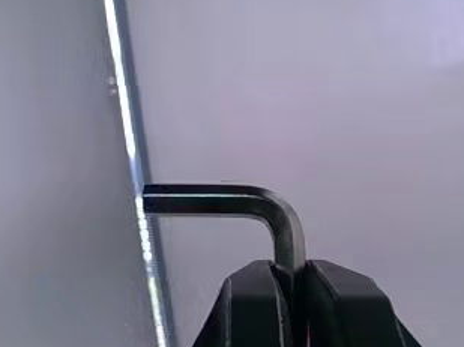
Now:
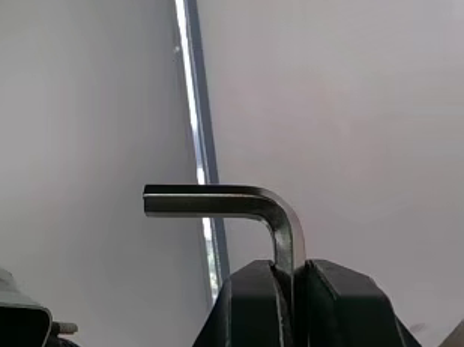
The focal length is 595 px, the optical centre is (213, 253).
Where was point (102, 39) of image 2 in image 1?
[36, 69]
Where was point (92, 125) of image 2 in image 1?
[29, 155]
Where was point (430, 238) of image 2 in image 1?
[365, 260]
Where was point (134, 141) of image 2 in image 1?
[72, 171]
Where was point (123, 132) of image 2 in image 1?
[61, 162]
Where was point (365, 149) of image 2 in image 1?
[300, 175]
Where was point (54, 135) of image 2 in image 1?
out of view
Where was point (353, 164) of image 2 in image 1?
[289, 190]
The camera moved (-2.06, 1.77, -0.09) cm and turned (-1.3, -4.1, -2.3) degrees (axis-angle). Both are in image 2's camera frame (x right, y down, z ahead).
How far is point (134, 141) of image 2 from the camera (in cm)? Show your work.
Match in image 1: (72, 171)
Lens distortion: small
Corrected for the turn = (72, 171) rotated by (1.3, 4.1, 2.3) degrees = (119, 154)
Parallax in x = 119 − 134 = -15 px
Pixels from centre = 119 − 213 = -94 px
Depth = (focal length × move right − pixels from centre × move ahead) ÷ parallax = (595 × (-2.06) − (-94) × (-0.09)) ÷ (-15) = (-1225.7 − 8.46) ÷ (-15) = -1234.16 ÷ (-15) = 82.3 cm
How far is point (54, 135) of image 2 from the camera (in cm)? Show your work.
Match in image 1: out of view, so can't triangulate
Estimated depth ≈ 89.1 cm
